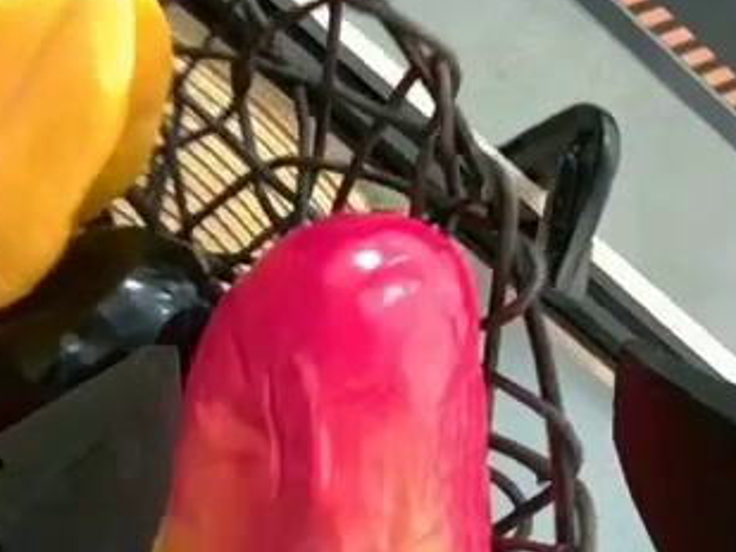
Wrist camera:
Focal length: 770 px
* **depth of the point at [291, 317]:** 13 centimetres
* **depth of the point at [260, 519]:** 13 centimetres
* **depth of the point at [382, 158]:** 27 centimetres
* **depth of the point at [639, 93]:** 158 centimetres
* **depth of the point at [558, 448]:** 15 centimetres
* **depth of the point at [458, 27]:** 144 centimetres
